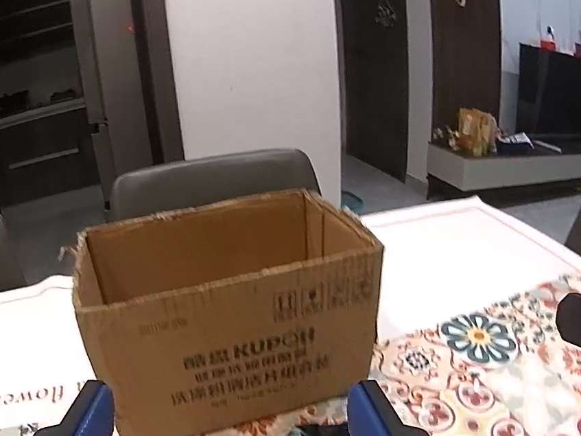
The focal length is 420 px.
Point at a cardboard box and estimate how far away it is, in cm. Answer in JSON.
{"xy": [236, 319], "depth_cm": 29.5}
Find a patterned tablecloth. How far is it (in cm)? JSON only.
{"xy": [496, 362], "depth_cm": 37.8}
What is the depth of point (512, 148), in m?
2.21
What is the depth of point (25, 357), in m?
0.47
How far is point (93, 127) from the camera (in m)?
1.51
